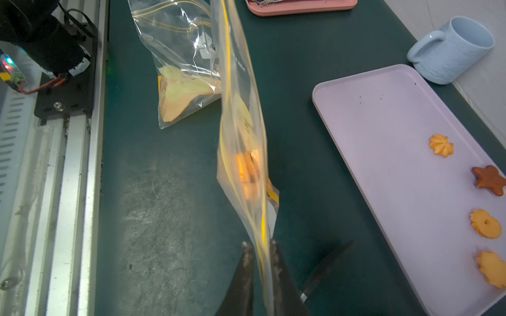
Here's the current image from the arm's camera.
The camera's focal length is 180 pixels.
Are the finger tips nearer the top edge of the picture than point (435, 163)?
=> No.
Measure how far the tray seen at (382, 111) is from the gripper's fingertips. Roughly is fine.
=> 39 centimetres.
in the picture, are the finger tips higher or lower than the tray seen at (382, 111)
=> Lower.
